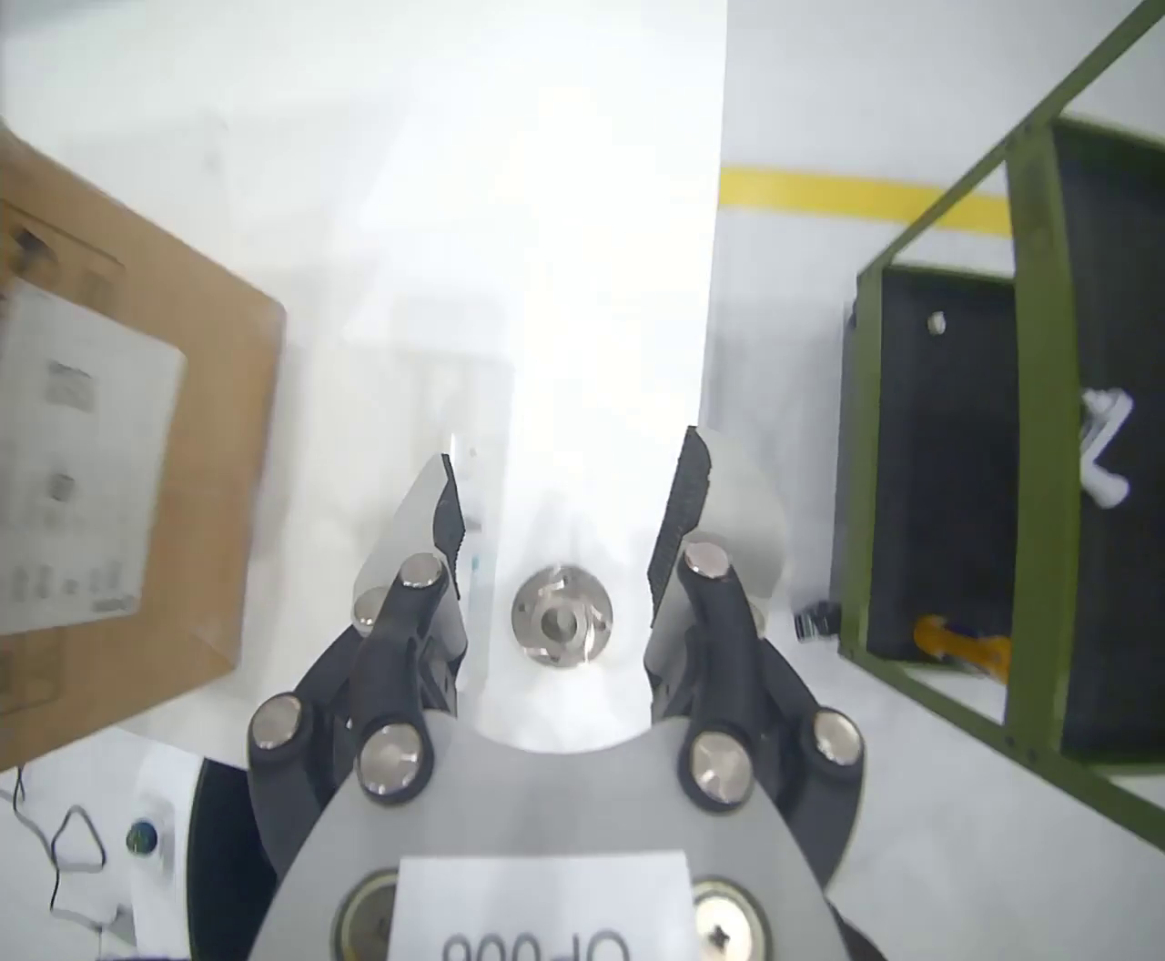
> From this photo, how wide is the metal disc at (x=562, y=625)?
5.7 centimetres
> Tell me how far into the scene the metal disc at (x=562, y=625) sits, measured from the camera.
24.3 centimetres
